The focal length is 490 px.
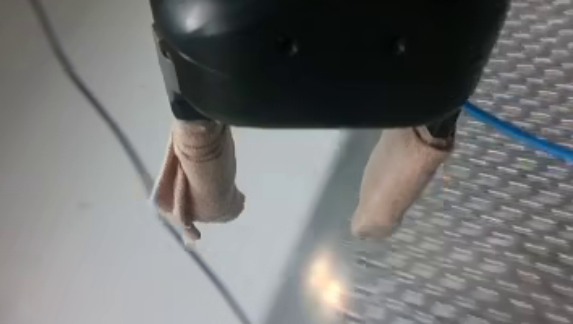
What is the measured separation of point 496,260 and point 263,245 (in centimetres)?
16.8

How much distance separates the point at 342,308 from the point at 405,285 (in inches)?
1.83

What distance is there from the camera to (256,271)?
0.378 meters

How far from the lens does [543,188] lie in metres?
0.345

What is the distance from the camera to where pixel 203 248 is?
40.2 cm

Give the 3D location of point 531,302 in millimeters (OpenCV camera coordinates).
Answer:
(154, 88, 313)

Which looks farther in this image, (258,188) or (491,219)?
(258,188)

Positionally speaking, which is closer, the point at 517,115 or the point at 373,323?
the point at 373,323

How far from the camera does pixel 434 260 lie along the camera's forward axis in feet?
1.124

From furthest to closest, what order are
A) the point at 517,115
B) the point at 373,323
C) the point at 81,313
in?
1. the point at 81,313
2. the point at 517,115
3. the point at 373,323

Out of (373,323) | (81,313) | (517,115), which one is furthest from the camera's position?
(81,313)

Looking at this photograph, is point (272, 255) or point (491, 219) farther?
point (272, 255)

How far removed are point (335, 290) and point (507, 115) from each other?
0.610 ft

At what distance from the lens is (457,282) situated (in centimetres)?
33.1

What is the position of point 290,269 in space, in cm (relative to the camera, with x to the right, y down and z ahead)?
(0.3, 8.2, 37.0)

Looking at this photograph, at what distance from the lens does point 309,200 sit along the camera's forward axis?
0.395 metres

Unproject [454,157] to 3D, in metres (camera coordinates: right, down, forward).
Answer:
(0.126, -0.003, 0.375)

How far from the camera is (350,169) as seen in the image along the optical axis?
1.303 ft

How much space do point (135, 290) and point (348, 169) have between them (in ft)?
0.664

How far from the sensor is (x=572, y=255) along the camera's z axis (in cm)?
31.9

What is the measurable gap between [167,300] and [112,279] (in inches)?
2.33

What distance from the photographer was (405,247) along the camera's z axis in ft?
1.156

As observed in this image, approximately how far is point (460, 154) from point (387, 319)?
13.5 centimetres
